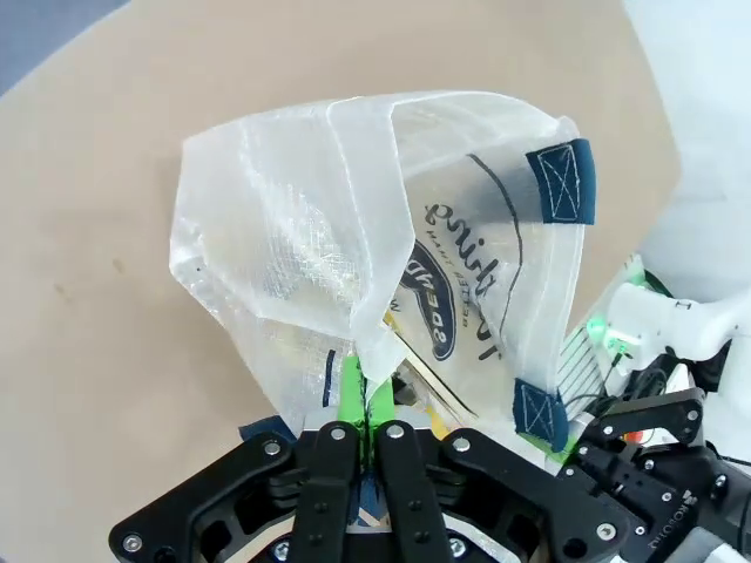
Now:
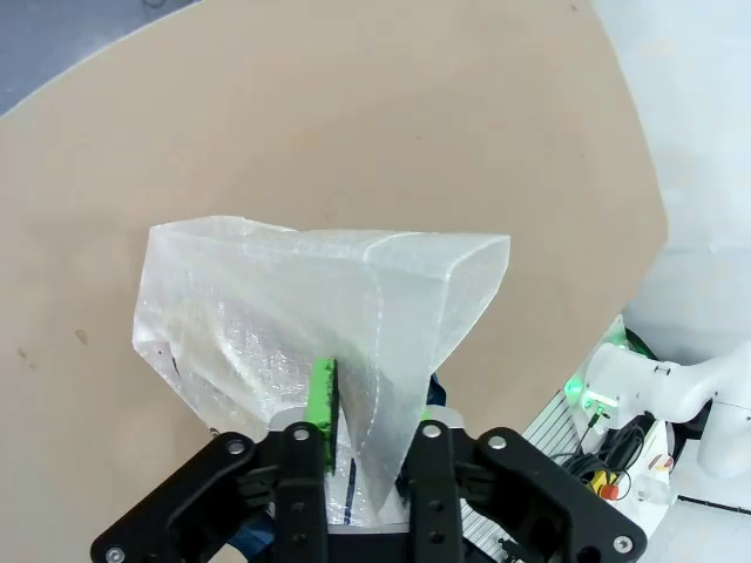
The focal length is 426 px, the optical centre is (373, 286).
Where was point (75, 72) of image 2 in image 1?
[106, 22]
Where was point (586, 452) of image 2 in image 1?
[610, 394]
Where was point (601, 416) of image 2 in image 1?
[624, 356]
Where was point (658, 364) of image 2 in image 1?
[678, 300]
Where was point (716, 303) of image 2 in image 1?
[732, 250]
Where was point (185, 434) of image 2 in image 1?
[222, 359]
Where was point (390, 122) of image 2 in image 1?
[407, 57]
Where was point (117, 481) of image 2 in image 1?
[154, 413]
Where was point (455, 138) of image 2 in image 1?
[469, 72]
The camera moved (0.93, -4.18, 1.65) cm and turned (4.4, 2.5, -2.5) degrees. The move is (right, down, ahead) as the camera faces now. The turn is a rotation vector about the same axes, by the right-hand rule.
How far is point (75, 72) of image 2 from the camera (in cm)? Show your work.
Match in image 1: (106, 22)
Lens distortion: too large to triangulate
Depth by eye ≈ 24.5 cm
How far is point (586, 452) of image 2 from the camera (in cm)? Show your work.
Match in image 1: (610, 394)
Lens distortion: too large to triangulate
Depth by eye ≈ 82.1 cm
